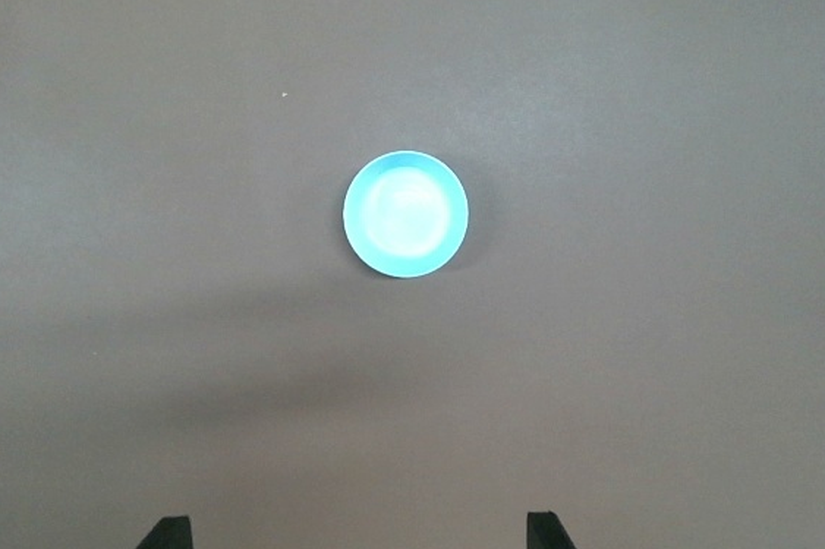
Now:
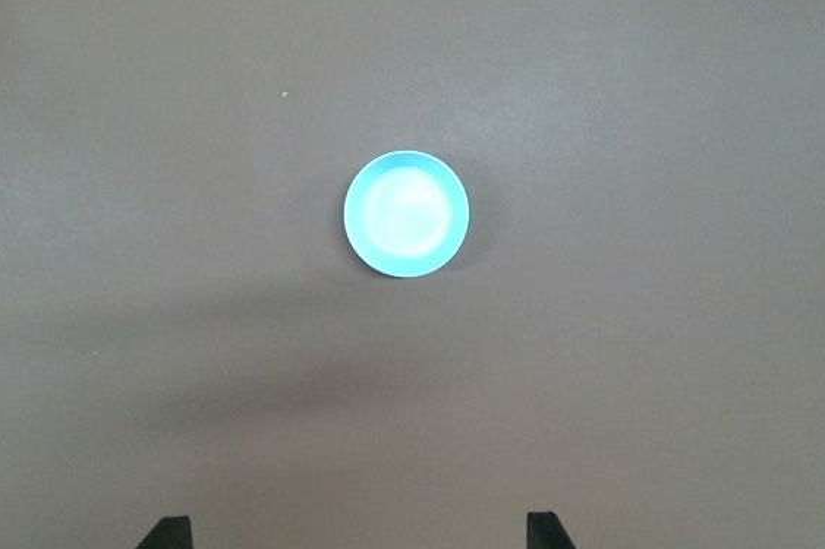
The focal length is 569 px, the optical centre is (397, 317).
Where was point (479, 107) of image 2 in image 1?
[479, 107]
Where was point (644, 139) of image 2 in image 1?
[643, 139]
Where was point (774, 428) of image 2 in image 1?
[774, 428]
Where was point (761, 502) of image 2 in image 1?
[761, 502]
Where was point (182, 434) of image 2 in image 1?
[182, 434]
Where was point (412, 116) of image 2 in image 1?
[411, 116]
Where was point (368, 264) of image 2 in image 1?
[368, 264]
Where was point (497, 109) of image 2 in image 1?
[496, 109]
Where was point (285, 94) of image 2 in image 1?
[284, 95]
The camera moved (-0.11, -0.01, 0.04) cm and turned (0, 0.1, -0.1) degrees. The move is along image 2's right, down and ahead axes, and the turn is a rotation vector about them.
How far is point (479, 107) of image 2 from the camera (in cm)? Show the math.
Match in image 1: (479, 107)
Lens distortion: small
Corrected for the turn = (479, 107) rotated by (0, -0.1, 0.1) degrees = (478, 107)
Shift in x = 478 - 479 = -1 px, too small to triangulate
Depth ~ 56.7 cm
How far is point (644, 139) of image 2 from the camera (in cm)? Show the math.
Match in image 1: (643, 139)
Lens distortion: small
Corrected for the turn = (643, 139) rotated by (0, -0.1, 0.1) degrees = (642, 140)
Shift in x = 642 - 644 = -2 px, too small to triangulate
Depth ~ 56.9 cm
